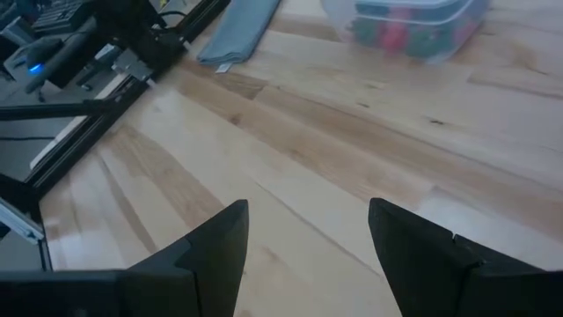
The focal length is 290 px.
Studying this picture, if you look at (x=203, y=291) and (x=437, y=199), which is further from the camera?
(x=437, y=199)

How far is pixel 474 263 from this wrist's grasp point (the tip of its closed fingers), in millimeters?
58

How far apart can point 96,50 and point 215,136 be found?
0.65 metres

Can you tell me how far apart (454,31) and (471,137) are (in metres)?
0.10

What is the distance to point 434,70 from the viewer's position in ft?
1.00

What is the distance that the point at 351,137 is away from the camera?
1.001 ft

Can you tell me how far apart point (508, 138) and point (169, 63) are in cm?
58.0

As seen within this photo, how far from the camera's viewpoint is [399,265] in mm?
83

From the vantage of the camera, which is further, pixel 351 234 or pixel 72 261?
pixel 72 261

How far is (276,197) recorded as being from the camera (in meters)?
0.31

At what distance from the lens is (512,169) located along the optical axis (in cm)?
22.4

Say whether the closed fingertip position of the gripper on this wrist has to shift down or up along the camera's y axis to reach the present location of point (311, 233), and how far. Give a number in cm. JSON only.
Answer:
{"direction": "down", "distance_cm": 5.1}

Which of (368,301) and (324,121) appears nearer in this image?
(368,301)

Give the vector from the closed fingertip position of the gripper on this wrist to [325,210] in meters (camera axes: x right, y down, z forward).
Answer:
(0.030, 0.030, 0.166)

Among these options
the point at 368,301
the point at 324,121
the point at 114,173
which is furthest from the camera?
the point at 114,173

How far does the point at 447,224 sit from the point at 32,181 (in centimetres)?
69.3

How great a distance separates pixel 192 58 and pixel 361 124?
40.5 cm

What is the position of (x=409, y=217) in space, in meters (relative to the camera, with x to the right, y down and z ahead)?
(0.038, 0.017, 0.085)

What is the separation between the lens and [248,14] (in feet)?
1.72

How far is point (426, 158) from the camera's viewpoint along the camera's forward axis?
0.26 m

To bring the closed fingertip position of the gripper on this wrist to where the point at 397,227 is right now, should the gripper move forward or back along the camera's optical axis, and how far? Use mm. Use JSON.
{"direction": "back", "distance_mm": 26}

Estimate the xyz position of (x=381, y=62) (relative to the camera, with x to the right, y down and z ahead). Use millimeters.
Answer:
(118, -116, 343)

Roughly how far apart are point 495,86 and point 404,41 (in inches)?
3.90

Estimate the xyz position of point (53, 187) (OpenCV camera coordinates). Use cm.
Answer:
(-44.0, 5.4, 54.4)

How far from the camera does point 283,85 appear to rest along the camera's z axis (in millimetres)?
400

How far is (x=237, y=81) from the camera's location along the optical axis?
0.45 metres

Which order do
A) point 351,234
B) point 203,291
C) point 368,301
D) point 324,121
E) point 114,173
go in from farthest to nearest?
point 114,173, point 324,121, point 351,234, point 368,301, point 203,291
